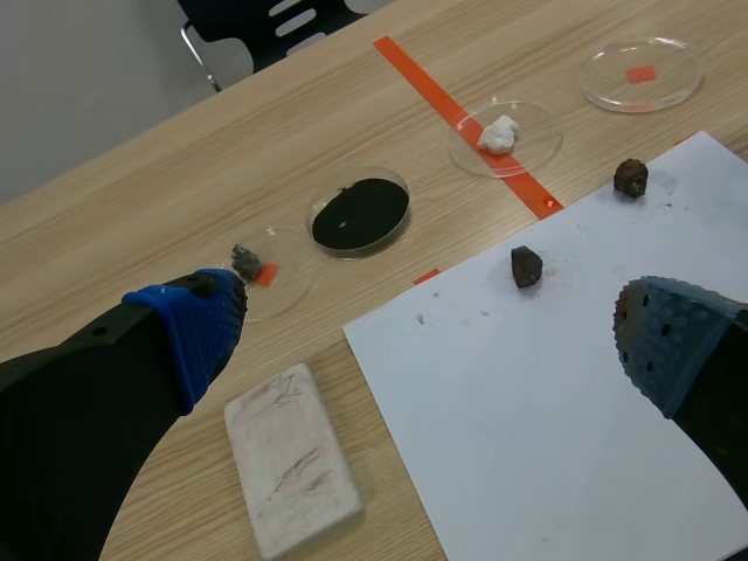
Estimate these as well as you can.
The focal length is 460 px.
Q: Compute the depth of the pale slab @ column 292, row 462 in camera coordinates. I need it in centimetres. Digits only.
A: 27.1
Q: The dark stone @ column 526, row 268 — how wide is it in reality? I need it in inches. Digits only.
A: 0.8
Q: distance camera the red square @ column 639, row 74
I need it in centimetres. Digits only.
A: 38.7
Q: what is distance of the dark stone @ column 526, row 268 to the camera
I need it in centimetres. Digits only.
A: 29.8
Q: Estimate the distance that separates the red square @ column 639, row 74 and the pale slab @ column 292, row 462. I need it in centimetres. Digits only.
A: 41.2
